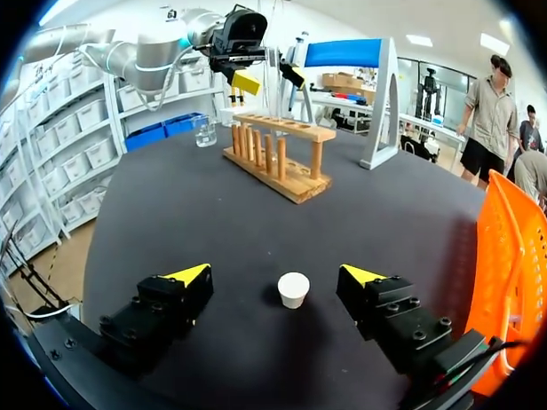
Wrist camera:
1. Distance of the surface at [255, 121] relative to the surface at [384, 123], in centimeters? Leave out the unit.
176.4
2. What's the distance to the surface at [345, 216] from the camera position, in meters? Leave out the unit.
0.209
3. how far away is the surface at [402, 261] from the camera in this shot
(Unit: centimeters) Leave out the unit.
14.6
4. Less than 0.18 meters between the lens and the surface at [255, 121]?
nope
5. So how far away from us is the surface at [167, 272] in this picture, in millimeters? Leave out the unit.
154
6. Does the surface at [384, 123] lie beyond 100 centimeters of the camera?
yep
